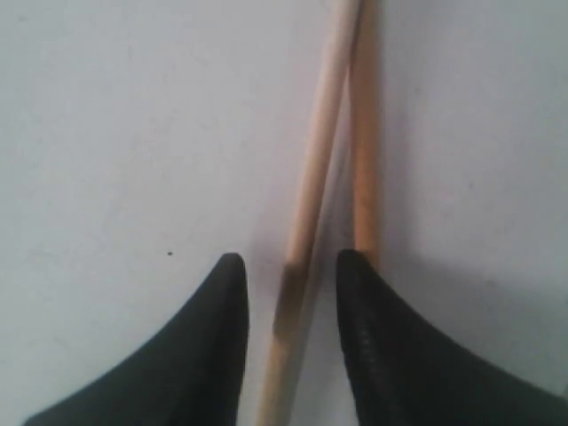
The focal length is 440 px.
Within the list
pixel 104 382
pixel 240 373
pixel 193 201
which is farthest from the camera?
pixel 193 201

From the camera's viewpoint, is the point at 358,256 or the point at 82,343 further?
the point at 82,343

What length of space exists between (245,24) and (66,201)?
7.8 cm

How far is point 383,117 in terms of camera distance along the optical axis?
0.13 meters

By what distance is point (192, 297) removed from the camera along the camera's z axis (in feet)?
0.32

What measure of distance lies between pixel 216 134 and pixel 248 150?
0.035 feet

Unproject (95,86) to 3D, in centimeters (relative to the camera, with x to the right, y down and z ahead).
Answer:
(-5.5, -3.1, 13.0)

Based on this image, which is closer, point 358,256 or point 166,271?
point 358,256

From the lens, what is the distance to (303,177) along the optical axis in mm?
131

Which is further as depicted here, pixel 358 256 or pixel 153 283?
pixel 153 283

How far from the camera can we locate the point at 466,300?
137 millimetres

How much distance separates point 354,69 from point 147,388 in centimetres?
9.3

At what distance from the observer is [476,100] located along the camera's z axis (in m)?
0.12

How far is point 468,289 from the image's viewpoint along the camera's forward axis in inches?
5.37

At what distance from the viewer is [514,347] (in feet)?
0.46

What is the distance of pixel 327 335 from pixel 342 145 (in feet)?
0.20

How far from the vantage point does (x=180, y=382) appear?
0.07 m

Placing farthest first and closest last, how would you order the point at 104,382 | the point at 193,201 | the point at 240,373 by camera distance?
the point at 193,201
the point at 240,373
the point at 104,382

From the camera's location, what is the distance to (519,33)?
0.12 m

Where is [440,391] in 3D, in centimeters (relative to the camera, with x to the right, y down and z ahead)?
(2.2, 2.7, 6.0)

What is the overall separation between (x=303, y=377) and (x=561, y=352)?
0.268ft

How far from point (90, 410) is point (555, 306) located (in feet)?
0.44

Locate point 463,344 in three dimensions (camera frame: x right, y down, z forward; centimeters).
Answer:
(5.7, 4.8, 14.0)
